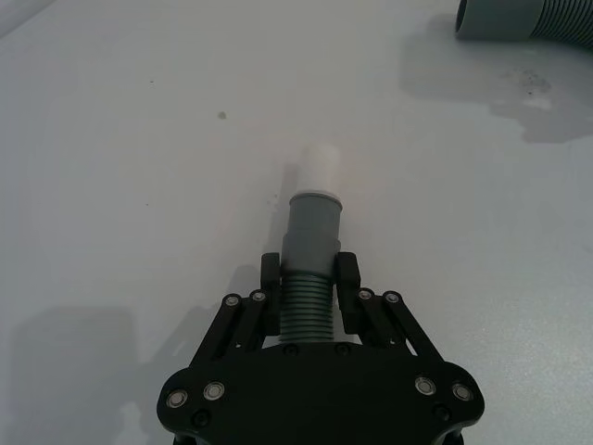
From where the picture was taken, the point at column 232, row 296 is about 0.15 meters away.
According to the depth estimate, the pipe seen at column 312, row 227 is 0.17 meters from the camera.
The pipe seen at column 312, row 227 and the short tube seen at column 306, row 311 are 0.04 meters apart.
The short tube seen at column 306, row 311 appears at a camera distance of 0.15 meters.
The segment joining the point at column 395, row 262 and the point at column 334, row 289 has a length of 0.04 meters.
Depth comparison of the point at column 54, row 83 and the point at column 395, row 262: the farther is the point at column 54, row 83.
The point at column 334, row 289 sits 0.18 meters from the camera.
